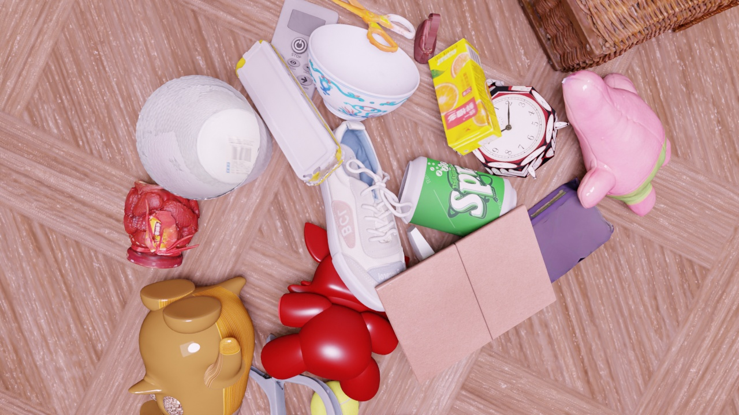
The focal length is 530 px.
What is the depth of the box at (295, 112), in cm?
65.1
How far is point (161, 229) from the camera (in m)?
0.63
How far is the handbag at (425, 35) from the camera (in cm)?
65.6
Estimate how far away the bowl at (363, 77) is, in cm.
67.1
